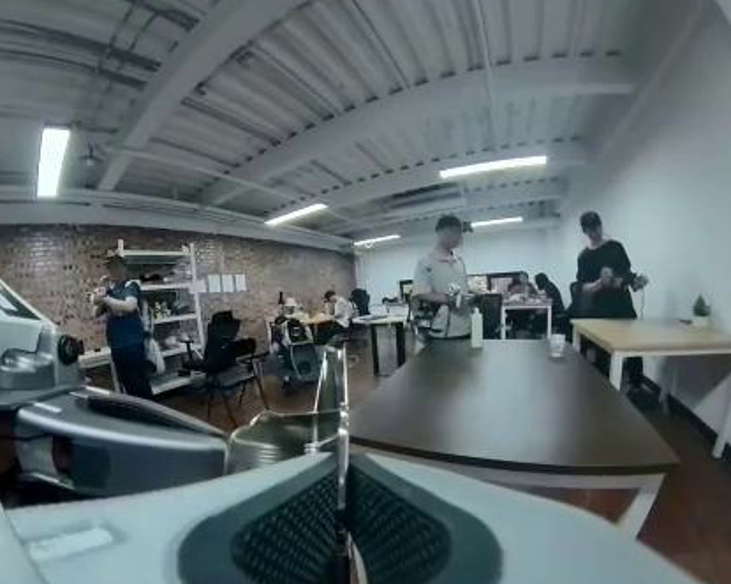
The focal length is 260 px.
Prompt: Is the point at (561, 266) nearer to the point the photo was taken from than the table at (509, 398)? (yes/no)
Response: No

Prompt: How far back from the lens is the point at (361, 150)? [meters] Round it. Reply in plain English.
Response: Relative to the camera, the point at (361, 150) sits at a depth of 3.4 m.

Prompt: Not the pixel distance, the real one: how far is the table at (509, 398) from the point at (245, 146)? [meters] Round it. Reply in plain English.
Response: distance from the table at (509, 398) to the point at (245, 146) is roughly 3.5 m

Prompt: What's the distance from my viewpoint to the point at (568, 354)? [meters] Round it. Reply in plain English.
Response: Seen from the camera, the point at (568, 354) lies at a depth of 1.0 m.

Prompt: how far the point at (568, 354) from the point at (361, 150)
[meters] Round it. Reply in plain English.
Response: A straight line from the point at (568, 354) to the point at (361, 150) would be 3.4 m long.

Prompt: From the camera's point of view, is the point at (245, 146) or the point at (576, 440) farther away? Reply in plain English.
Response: Between the point at (576, 440) and the point at (245, 146), the greater distance from the camera belongs to the point at (245, 146).

